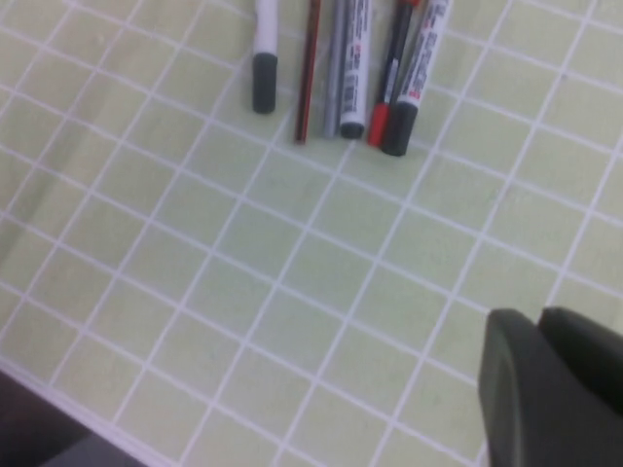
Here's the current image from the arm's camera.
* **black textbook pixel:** not in frame
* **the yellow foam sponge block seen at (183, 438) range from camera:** yellow foam sponge block not visible
